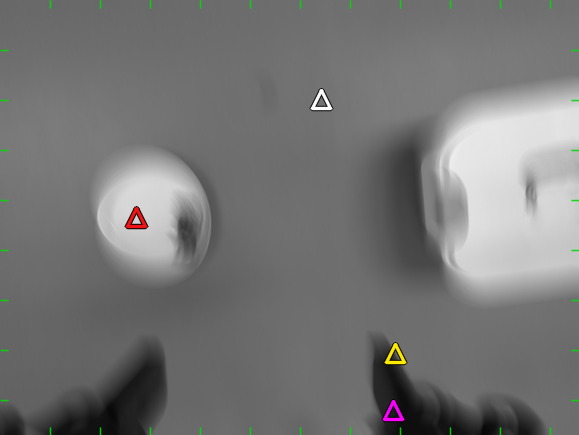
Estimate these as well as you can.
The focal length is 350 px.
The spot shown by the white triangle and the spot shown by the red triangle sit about 364 mm from each other.
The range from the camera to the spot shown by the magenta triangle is 116 mm.
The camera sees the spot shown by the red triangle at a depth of 589 mm.
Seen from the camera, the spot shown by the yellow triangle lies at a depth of 641 mm.
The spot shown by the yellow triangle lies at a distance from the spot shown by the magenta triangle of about 576 mm.
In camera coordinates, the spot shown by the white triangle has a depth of 557 mm.
